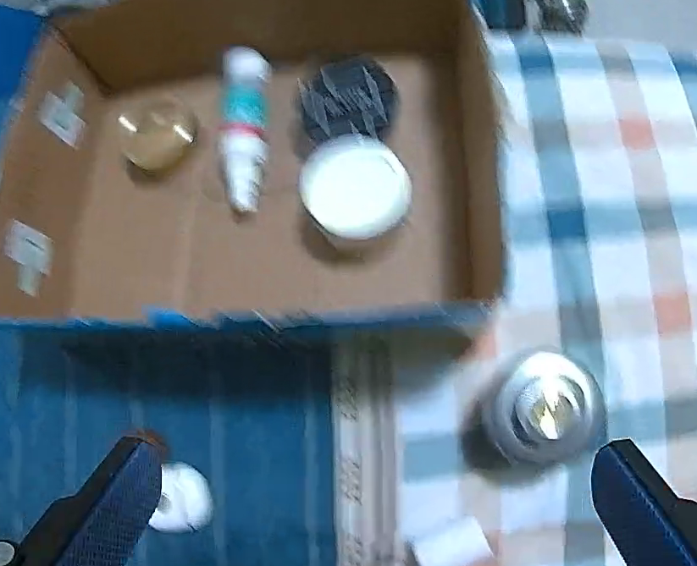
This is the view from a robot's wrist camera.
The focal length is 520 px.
Q: If I'm looking through this camera, how far away is the checked towel @ (633,193) (m)? Roughly is fine. Format: JSON
A: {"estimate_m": 0.35}
Q: Please determine whether the surface at (288,541) is closer to the camera than the surface at (207,96). Format: JSON
A: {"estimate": true}
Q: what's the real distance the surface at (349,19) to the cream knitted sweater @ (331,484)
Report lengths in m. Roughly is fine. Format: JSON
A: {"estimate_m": null}
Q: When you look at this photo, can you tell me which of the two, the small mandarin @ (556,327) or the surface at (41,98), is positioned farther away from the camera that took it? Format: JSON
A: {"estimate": null}
Q: Where in the image do you see a small white cylinder, and how far from the camera (in m)? Format: JSON
A: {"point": [450, 543], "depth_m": 0.29}
